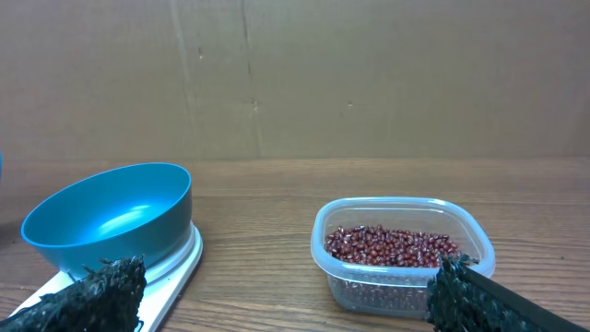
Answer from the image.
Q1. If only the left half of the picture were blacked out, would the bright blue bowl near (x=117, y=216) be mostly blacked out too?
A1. yes

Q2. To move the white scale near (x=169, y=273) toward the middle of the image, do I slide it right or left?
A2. right

